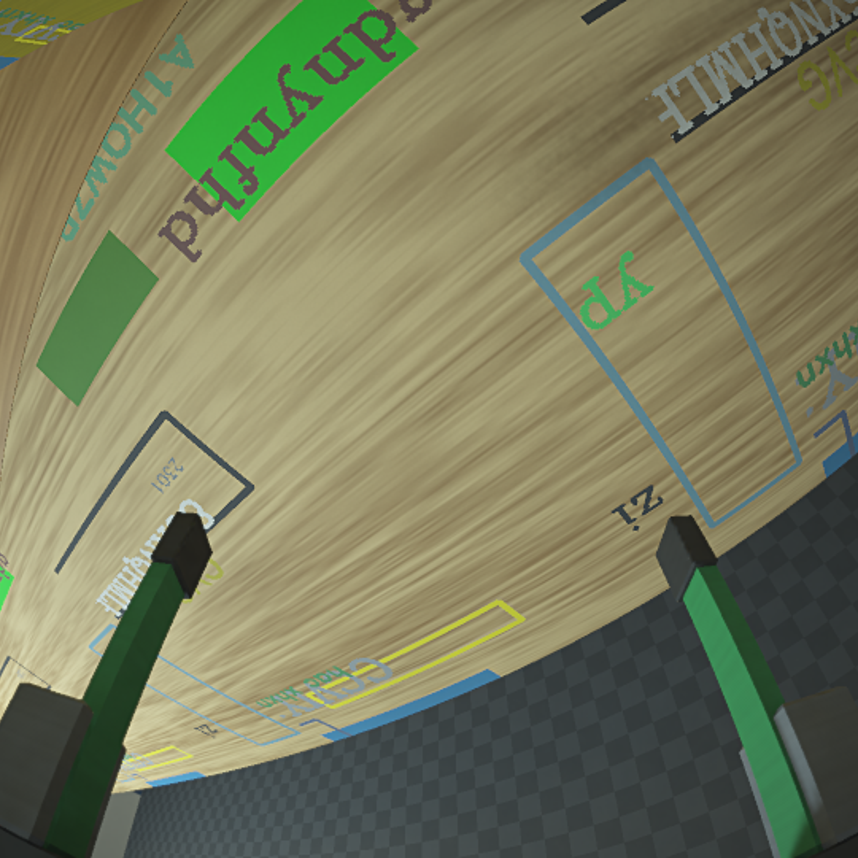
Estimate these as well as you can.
**you're the gripper. is the surface at column 318, row 135 less than 0.2 m from your fingertips? Answer yes or no.**
Yes.

**how much do we translate the arm in the plane perpendicular to the gripper's axis to target the surface at column 369, row 347
Use metres. Digits only. Use signs: + is right and up.**
-0.020, 0.018

**How far are the gripper fingertips from the surface at column 57, row 426? Use metres. Digits only.**
0.164

**Would moving the gripper 0.2 m in its pointing direction leave it still before the surface at column 369, row 347? Answer yes or no.**
No.

